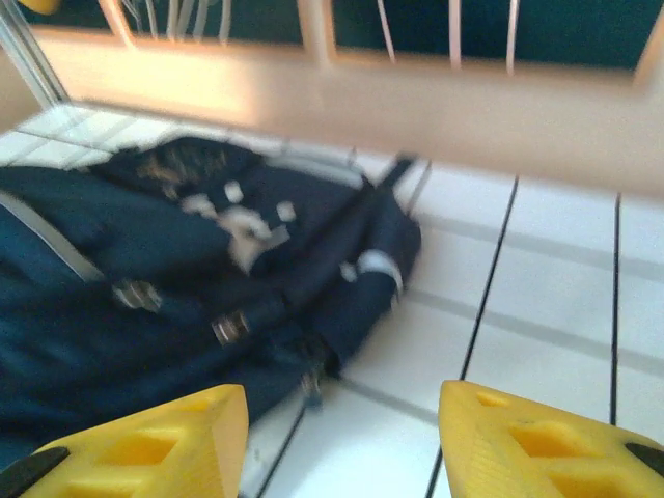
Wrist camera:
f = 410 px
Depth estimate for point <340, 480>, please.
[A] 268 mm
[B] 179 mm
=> A
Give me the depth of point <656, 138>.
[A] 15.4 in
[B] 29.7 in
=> A
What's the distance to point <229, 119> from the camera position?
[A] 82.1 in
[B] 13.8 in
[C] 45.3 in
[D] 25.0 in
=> D
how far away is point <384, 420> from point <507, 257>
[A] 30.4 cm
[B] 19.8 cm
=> B
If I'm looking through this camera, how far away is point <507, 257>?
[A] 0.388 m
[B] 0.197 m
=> A
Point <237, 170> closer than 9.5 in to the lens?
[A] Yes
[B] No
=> B
